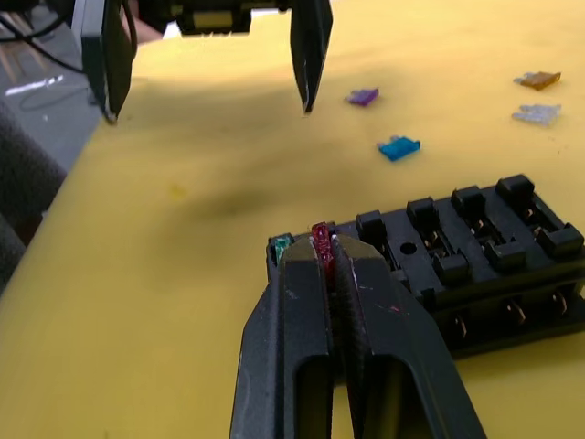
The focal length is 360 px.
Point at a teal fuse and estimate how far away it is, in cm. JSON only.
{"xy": [399, 147], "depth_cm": 21.4}
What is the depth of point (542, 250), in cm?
11.6
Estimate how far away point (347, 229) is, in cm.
13.3
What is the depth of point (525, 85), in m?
0.244
